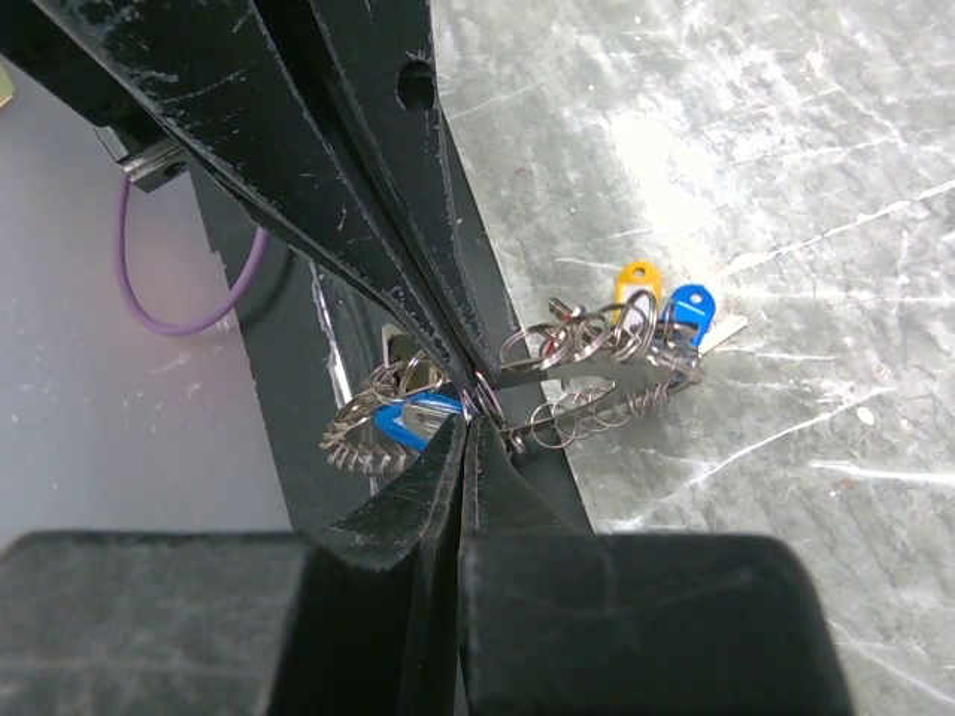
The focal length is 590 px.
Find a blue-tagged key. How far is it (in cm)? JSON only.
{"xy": [691, 302], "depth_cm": 28.2}
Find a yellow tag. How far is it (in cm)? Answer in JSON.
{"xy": [637, 275], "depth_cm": 29.6}
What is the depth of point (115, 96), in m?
0.100
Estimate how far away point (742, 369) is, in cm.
27.8
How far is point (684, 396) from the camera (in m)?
0.282
